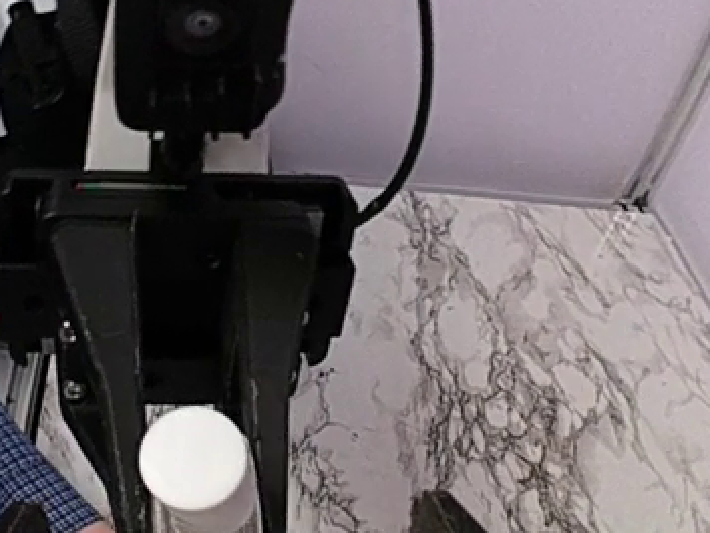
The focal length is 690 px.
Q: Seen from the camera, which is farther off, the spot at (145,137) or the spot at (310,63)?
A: Of the two, the spot at (145,137) and the spot at (310,63), the farther is the spot at (310,63).
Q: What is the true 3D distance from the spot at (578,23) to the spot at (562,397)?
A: The distance from the spot at (578,23) to the spot at (562,397) is 41.7 cm.
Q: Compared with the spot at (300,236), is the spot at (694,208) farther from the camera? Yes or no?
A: yes
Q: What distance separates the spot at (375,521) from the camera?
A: The estimated depth of the spot at (375,521) from the camera is 48.0 cm.
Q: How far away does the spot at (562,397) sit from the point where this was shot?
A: From where the picture was taken, the spot at (562,397) is about 61.0 cm away.
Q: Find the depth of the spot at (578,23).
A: Judging by eye, the spot at (578,23) is 74.1 cm from the camera.
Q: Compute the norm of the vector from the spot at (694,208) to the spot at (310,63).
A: The segment joining the spot at (694,208) and the spot at (310,63) has a length of 53.0 cm.
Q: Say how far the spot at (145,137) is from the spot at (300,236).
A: From the spot at (145,137) to the spot at (300,236) it is 5.1 cm.
